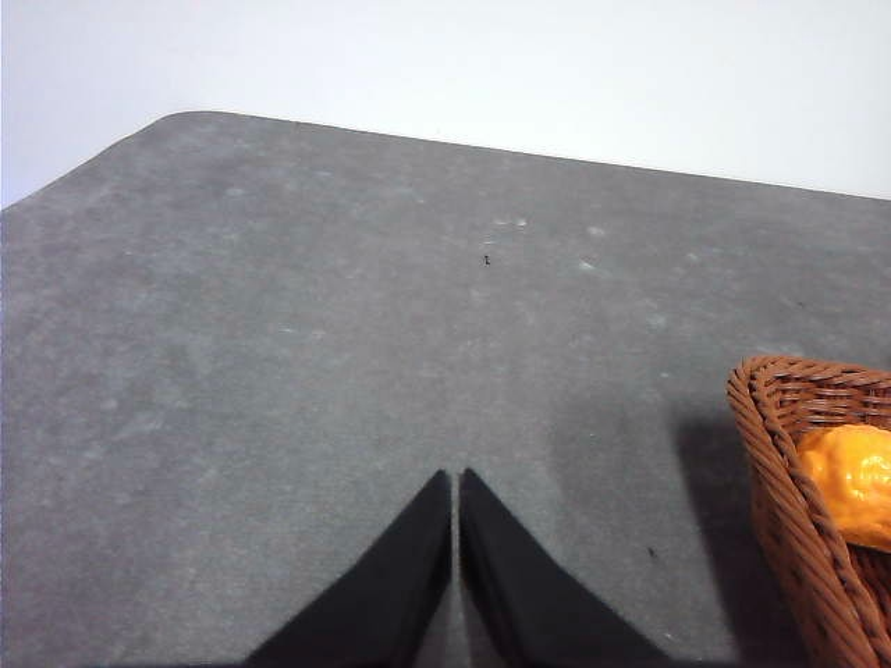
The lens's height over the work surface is 214 mm.
